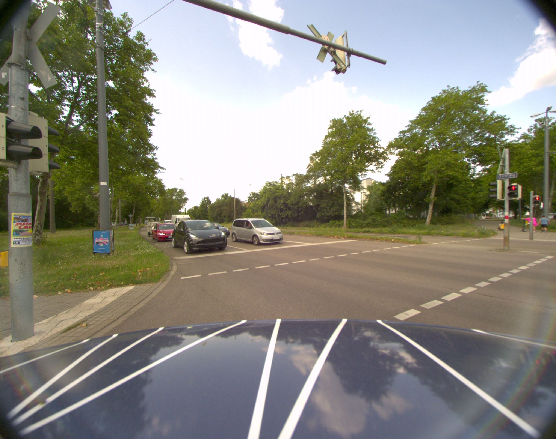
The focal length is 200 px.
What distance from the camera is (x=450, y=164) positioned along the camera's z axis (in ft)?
57.3

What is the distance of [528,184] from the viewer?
31354mm

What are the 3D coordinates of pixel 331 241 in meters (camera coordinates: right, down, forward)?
(3.58, 1.34, 13.22)

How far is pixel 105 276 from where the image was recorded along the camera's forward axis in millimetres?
5561

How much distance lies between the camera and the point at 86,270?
19.4 ft

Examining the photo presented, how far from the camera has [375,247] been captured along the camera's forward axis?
10518mm

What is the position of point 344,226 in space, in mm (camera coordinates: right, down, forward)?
(8628, 690, 25733)

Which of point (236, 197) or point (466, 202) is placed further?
point (236, 197)

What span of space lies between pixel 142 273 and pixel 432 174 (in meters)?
22.6

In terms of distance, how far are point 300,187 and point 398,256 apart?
2271 cm

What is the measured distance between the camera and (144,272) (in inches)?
234

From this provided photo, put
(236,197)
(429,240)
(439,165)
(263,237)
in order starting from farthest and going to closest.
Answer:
(236,197) → (439,165) → (429,240) → (263,237)

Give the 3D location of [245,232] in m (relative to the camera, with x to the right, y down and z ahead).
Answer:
(-2.15, 0.66, 12.28)

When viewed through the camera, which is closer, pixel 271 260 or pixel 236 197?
pixel 271 260

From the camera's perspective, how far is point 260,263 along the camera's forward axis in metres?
7.50

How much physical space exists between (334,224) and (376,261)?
22262 millimetres

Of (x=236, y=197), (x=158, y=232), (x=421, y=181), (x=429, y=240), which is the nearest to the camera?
(x=429, y=240)

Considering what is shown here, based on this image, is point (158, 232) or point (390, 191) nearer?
point (158, 232)

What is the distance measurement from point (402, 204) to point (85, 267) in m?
32.7

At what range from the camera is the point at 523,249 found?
9375 millimetres

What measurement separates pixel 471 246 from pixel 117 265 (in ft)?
54.0

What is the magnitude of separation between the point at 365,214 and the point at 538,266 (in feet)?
84.9

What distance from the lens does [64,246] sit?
11203mm
